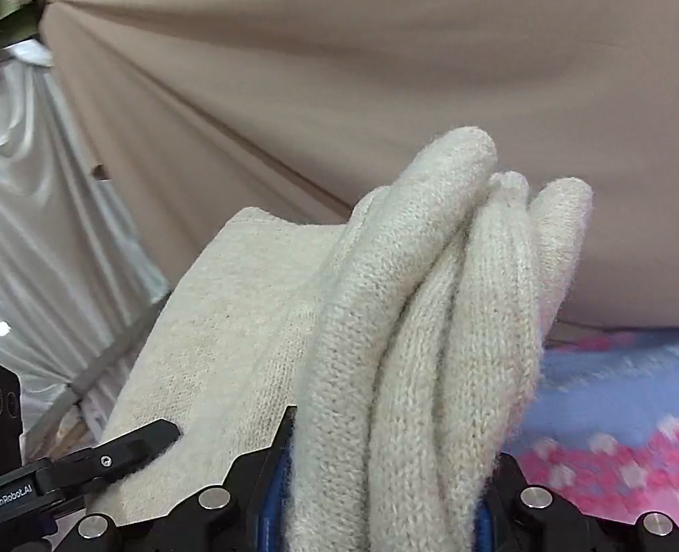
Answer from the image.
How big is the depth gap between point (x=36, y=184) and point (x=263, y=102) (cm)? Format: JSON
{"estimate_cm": 13.2}
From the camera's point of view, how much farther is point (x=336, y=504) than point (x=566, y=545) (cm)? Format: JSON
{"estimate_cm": 2.7}
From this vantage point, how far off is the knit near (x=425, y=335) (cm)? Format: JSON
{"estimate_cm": 9.5}
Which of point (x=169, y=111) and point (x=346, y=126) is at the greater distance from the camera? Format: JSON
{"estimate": "point (x=169, y=111)"}
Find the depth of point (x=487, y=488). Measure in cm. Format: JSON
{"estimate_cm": 7.9}
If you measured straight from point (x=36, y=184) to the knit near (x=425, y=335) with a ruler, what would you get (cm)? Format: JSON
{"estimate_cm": 90.2}
